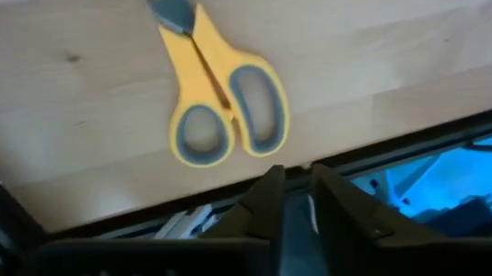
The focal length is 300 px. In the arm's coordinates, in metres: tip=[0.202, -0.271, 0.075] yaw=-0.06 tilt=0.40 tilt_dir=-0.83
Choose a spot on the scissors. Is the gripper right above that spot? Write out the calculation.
Scissors: pixel (201, 51)
Where the gripper would land: (241, 81)
Offset right in the picture ≈ -0.020 m
Offset up in the picture ≈ 0.023 m
Picture right, in the arm's axes = (cos(yaw), sin(yaw)) = (cos(-0.06), sin(-0.06)) = (0.998, -0.060)
Picture up, in the arm's axes = (-sin(yaw), cos(yaw)) = (0.060, 0.998)
Move = offset right × picture right + offset up × picture up = -0.020 × (0.998, -0.060) + 0.023 × (0.060, 0.998) = (-0.019, 0.024) m
Target = tip + move = (0.202, -0.271) + (-0.019, 0.024) = (0.183, -0.247) m
Length of the move = √((-0.019)² + 0.024²) = 0.031 m
Lined up (within 0.02 m)? 0.031 ≥ 0.02, so no
